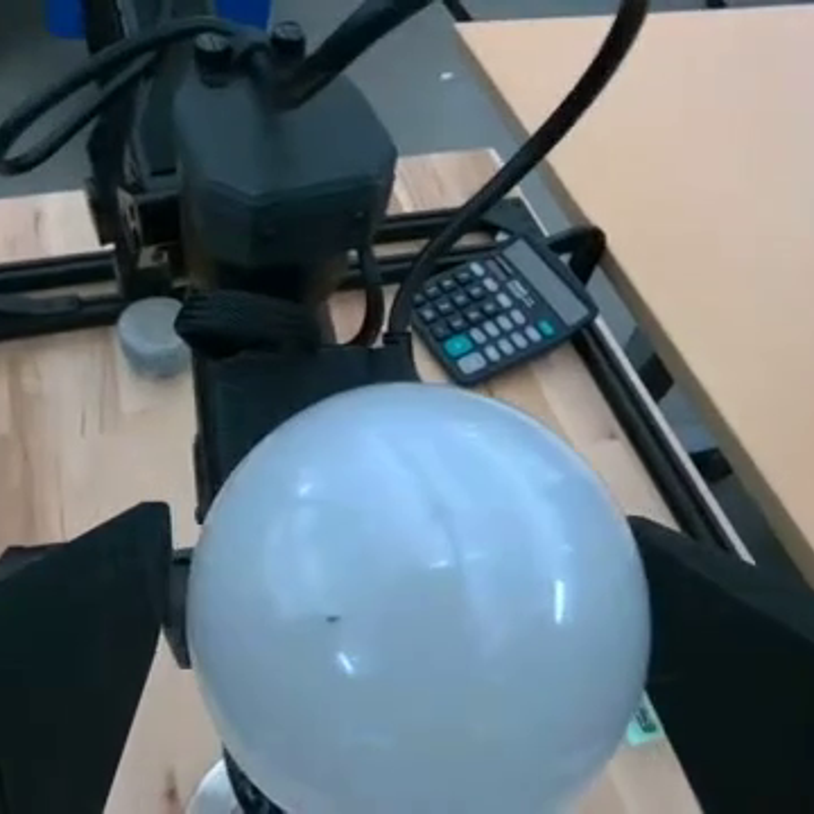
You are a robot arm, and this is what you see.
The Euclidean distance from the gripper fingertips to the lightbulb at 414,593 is 25 mm.
